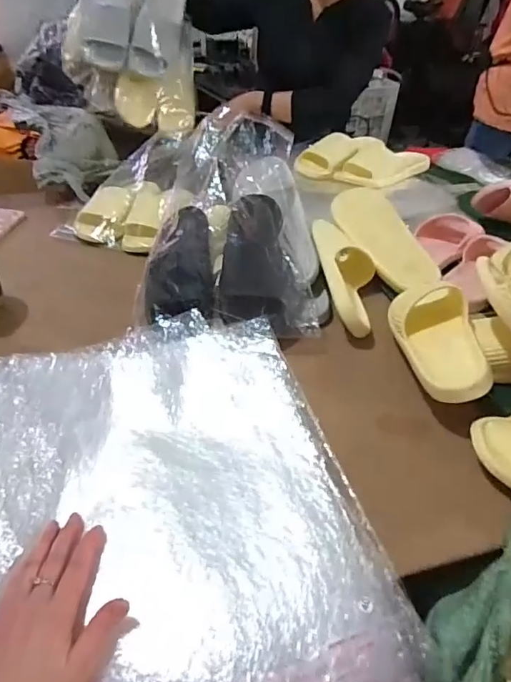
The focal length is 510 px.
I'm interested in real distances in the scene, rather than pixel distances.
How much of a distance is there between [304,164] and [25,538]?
3.229 ft

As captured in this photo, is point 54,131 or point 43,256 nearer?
point 43,256

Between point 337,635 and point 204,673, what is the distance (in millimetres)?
113

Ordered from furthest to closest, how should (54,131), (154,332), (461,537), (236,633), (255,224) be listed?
(54,131), (255,224), (154,332), (461,537), (236,633)

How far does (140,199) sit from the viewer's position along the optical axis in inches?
42.58

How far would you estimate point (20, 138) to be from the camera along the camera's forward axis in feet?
7.373

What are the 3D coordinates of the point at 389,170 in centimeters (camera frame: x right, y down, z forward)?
(31.2, -39.7, 117.6)

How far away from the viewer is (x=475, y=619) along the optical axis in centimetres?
52.6

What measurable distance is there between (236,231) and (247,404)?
0.293m

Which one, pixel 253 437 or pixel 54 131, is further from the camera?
pixel 54 131

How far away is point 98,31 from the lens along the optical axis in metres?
1.206

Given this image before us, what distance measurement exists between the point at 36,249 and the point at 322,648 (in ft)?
2.858

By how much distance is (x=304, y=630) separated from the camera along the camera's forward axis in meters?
0.442

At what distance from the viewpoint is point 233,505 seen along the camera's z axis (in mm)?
525

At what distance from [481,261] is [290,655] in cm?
51.9

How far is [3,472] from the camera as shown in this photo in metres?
0.517

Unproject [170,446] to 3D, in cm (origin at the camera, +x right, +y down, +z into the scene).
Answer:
(-9.7, 11.9, 58.0)

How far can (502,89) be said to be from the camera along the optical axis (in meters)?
1.545

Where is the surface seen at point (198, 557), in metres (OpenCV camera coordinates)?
(-0.054, 0.202, 0.486)

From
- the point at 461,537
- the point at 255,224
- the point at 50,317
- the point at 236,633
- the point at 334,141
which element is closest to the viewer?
the point at 236,633

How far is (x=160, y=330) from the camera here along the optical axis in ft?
2.326

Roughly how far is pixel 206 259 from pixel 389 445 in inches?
15.38

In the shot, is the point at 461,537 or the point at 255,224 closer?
the point at 461,537
